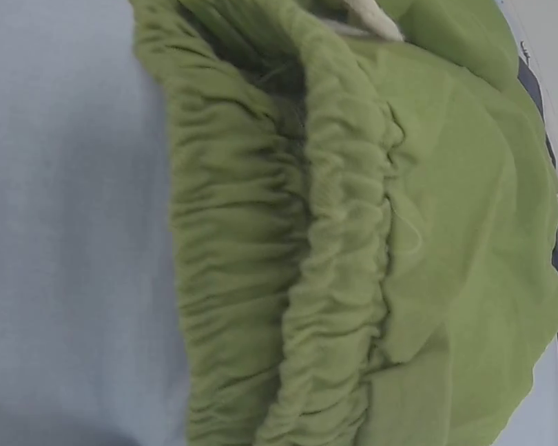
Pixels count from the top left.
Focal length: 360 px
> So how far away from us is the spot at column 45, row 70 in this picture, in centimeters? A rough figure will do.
8 centimeters
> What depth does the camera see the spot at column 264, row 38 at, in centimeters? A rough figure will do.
9 centimeters
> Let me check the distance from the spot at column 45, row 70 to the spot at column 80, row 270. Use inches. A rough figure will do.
2 inches
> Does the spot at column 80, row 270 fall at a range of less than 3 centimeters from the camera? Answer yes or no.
no
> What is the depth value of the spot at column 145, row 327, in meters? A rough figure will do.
0.08 meters
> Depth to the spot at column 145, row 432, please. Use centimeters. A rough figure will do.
7 centimeters
